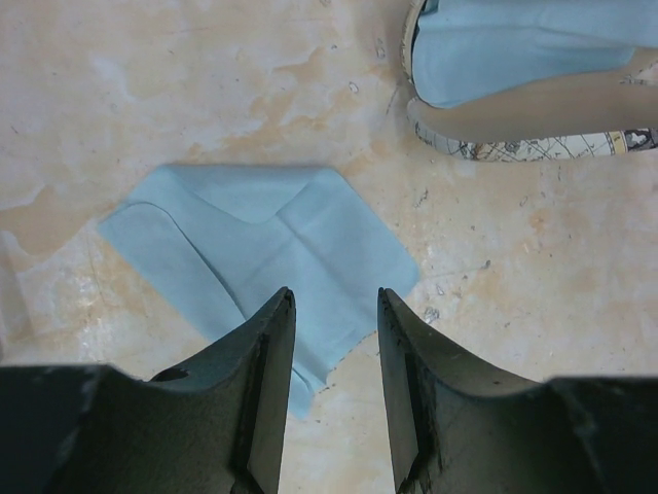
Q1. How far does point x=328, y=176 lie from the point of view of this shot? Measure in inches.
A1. 8.1 in

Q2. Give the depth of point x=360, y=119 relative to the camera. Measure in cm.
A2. 21.1 cm

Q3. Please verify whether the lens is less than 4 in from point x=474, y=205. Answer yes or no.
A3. no

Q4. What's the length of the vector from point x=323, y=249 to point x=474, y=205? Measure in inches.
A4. 3.5 in

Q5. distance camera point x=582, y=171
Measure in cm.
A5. 23.6 cm

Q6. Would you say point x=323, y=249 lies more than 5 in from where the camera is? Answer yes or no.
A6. yes

